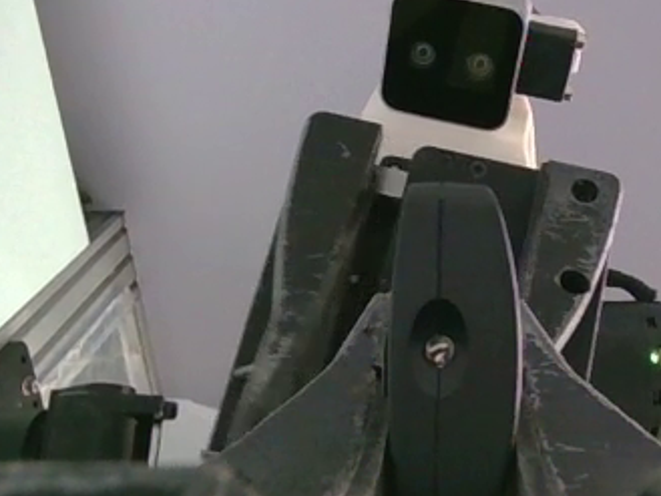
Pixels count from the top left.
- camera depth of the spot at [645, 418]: 295 mm
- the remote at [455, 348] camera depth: 90 mm
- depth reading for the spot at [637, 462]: 77 mm
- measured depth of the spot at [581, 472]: 75 mm
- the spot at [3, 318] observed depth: 694 mm
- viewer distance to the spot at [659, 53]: 723 mm
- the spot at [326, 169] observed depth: 237 mm
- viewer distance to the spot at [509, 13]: 252 mm
